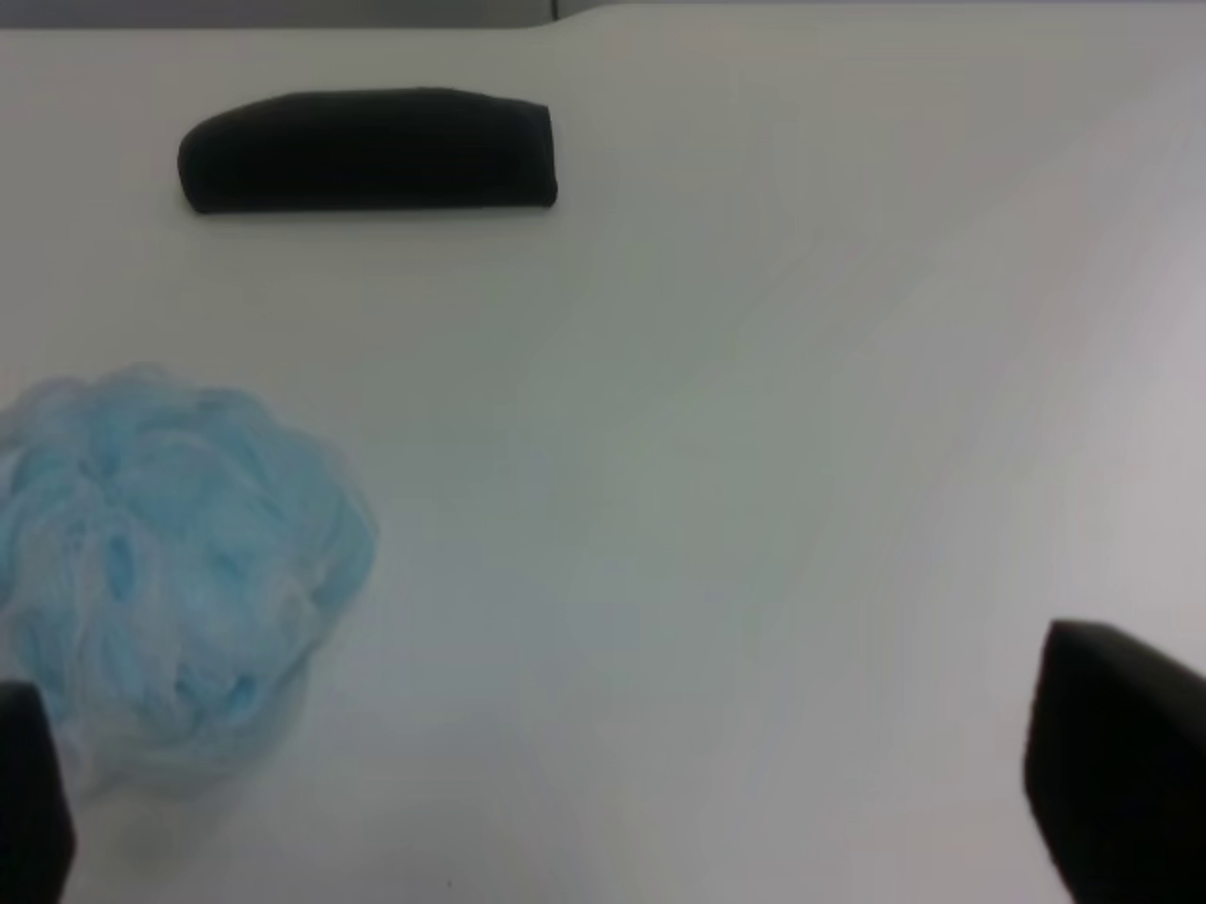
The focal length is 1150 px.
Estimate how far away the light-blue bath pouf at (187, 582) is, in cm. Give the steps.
Physical span ≈ 12.1 cm
Edges: (187, 387), (187, 782)
Span in pixels = 782 - 387 = 395 px
Distance from the camera = focal length · physical span / span in pixels = 1150 · 12.1 / 395 = 35.2 cm
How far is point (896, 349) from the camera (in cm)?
47.7
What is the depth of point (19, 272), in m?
0.530
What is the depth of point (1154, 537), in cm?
42.2
